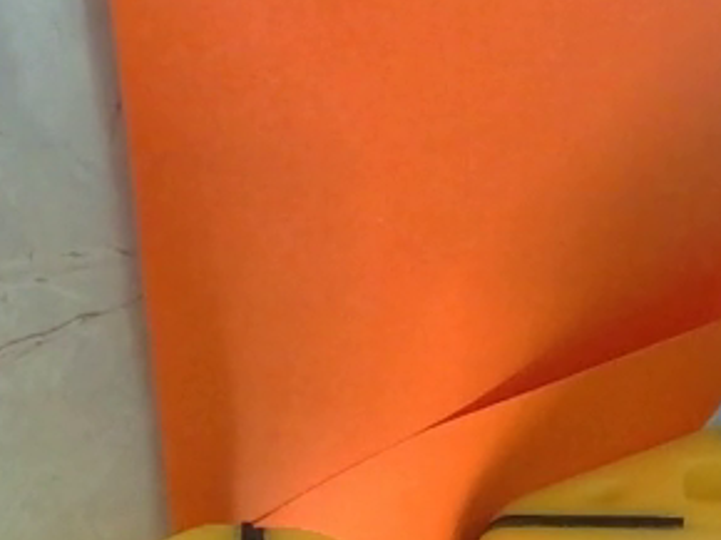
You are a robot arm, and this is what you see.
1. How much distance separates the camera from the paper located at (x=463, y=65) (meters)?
About 0.089 meters from the camera.
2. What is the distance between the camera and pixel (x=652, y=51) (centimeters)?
Around 10.3 centimeters.
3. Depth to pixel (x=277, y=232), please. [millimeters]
About 85 millimeters from the camera.
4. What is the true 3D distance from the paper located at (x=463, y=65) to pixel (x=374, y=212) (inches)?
Estimated: 0.6 inches.
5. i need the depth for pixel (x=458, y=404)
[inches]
I'd estimate 4.2 inches.
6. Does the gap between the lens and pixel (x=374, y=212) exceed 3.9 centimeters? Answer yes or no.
yes
